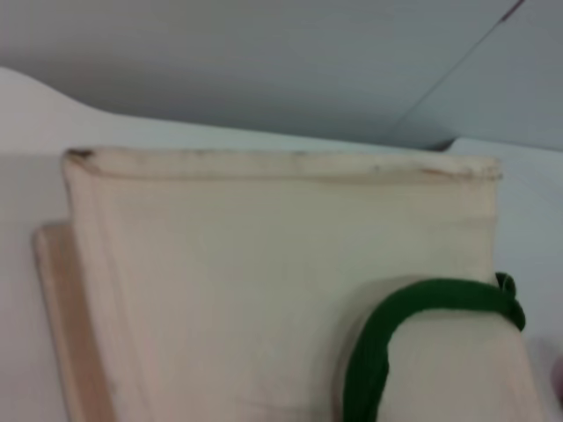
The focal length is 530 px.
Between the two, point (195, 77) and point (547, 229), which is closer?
point (195, 77)

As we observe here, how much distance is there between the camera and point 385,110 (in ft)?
1.476

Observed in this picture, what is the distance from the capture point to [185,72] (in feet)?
1.200

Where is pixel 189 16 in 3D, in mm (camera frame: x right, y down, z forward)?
(-51, -118, 322)

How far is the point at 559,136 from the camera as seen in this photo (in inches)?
21.89

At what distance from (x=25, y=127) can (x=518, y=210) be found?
0.428 meters

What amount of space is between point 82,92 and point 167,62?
0.063 m

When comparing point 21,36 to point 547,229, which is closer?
point 21,36

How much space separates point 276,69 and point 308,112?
2.46 inches

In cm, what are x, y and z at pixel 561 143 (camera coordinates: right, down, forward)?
(30.3, -7.4, 57.3)

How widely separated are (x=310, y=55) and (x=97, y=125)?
152 millimetres

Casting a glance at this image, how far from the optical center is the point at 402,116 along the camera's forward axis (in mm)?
463

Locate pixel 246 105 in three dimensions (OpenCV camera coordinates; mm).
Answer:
(-22, -82, 410)

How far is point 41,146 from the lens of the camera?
0.336m

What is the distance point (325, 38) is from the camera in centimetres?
35.9

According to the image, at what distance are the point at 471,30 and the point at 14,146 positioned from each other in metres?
0.312

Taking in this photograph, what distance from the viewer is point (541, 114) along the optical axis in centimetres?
50.8

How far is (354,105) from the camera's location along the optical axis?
0.435 m

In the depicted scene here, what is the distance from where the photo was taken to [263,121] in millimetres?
433

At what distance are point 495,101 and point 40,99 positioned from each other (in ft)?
1.194
